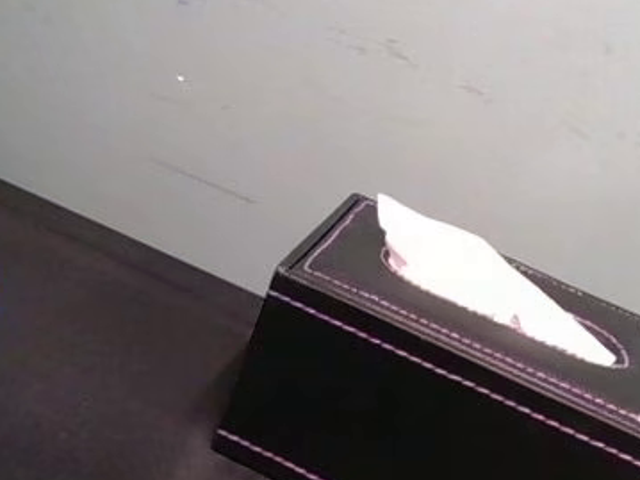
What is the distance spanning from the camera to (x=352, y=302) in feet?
0.869

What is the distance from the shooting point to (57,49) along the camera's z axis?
716 mm

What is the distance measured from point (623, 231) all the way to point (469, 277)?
1.209 feet

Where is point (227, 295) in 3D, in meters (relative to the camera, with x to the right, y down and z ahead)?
(-0.058, 0.035, 0.431)

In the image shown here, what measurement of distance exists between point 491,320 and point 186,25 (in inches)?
19.15

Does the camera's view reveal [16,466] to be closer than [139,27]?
Yes

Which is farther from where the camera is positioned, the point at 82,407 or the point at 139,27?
the point at 139,27

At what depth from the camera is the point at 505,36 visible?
23.66 inches

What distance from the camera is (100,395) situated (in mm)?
312

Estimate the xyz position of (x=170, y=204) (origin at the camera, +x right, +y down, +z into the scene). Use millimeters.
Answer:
(-158, -37, 734)

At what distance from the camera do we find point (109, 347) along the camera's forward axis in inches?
13.60

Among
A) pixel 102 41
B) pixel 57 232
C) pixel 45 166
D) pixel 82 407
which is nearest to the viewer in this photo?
pixel 82 407

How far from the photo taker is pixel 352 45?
2.090 feet

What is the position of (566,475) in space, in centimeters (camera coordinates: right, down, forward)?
(9.1, 8.8, 26.0)

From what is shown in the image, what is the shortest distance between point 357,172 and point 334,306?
0.413m

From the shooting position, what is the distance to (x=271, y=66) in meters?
0.662

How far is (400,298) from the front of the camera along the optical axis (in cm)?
28.3

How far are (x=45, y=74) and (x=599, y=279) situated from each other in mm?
579

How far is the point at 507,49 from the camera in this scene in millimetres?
603

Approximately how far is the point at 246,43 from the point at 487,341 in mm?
465

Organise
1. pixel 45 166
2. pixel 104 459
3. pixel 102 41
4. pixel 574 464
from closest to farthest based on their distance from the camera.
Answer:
pixel 574 464
pixel 104 459
pixel 102 41
pixel 45 166

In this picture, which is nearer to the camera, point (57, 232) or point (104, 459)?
point (104, 459)

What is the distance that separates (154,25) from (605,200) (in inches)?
17.35
